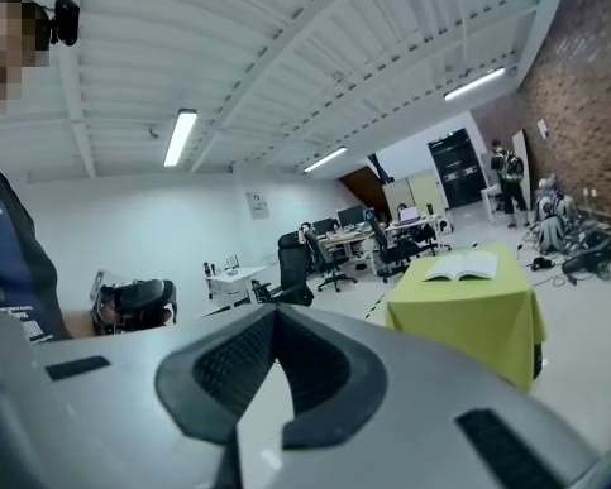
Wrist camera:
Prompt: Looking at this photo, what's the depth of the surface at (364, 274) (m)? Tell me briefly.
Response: Roughly 3.54 m from the viewpoint.

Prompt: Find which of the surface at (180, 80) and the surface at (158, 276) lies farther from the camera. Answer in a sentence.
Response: It would be the surface at (158, 276).

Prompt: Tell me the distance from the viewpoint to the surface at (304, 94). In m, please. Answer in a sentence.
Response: That's 2.13 m.

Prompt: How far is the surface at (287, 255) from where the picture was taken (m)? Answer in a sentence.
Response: It's about 2.20 m away.

